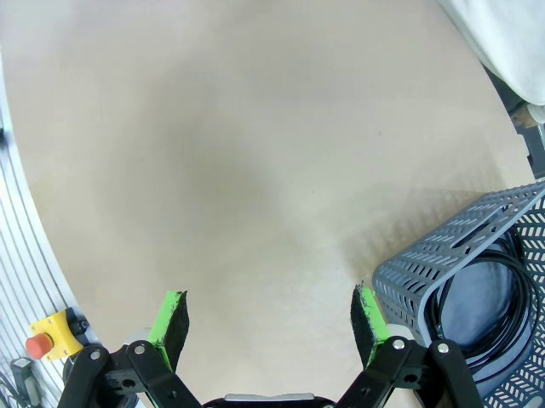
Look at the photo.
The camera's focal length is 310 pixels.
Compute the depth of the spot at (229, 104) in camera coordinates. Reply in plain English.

Estimated at 30.6 cm.

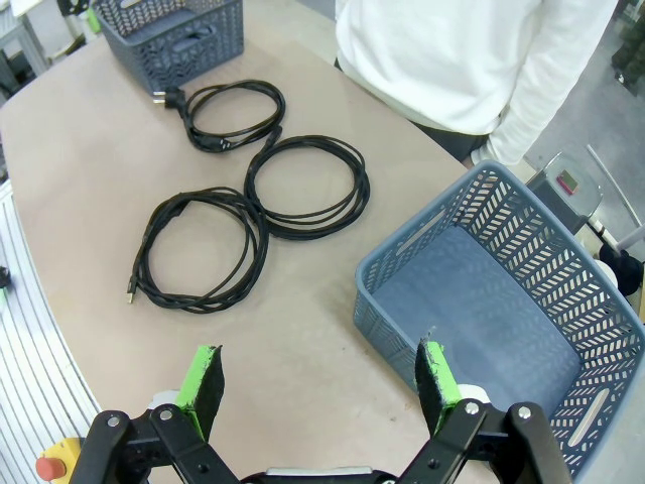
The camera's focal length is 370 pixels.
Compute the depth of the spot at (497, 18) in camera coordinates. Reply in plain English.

Estimated at 37.0 cm.

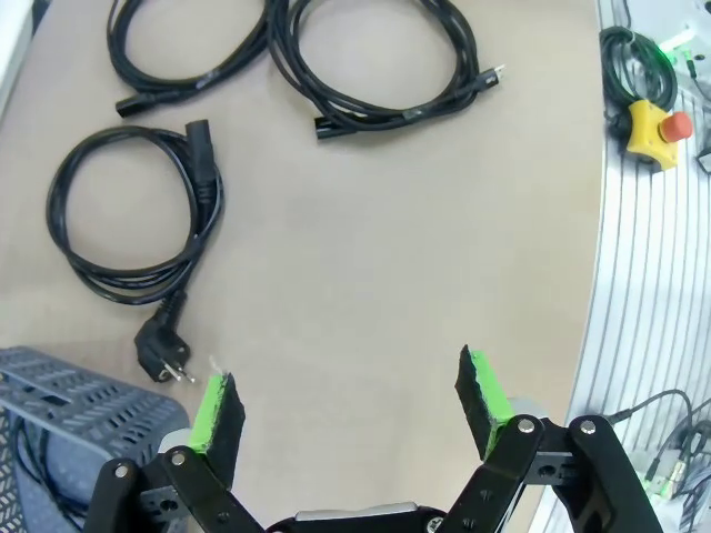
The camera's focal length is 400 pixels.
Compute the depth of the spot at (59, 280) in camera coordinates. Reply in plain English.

Estimated at 28.1 cm.

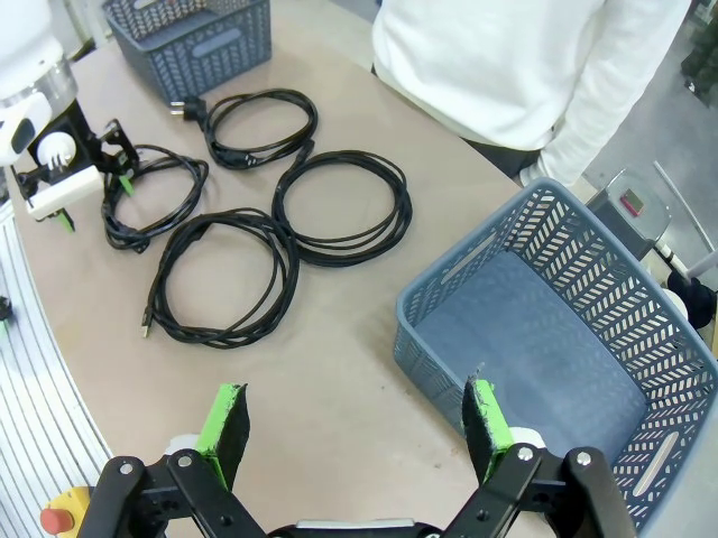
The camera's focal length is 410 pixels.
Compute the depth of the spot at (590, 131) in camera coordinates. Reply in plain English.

Estimated at 47.5 cm.

